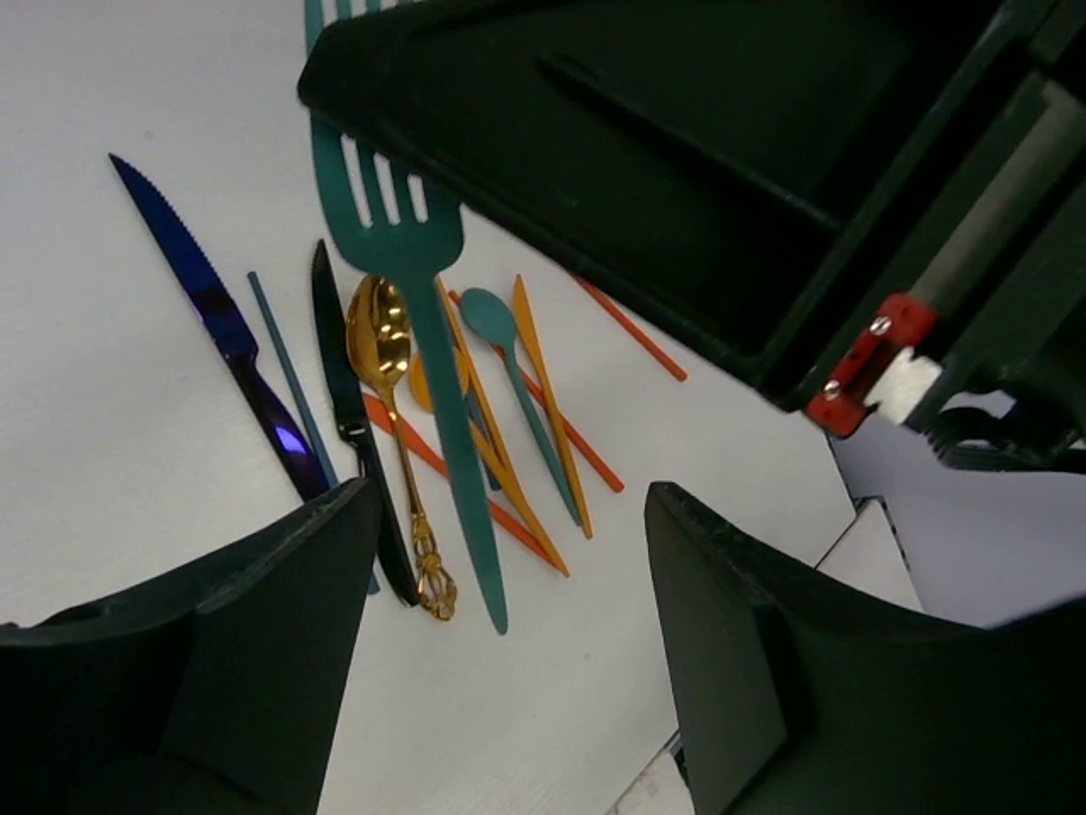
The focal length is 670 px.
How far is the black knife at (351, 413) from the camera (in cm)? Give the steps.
Physical span ≈ 19.4 cm
Endpoints: (312, 265), (401, 598)
Span in the image = √((401 − 312)² + (598 − 265)²) = 345 px
Distance = focal length × physical span / span in the image = 670 × 19.4 / 345 = 37.7 cm
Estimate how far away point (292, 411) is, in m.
0.356
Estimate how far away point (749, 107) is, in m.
0.087
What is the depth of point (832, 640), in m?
0.058
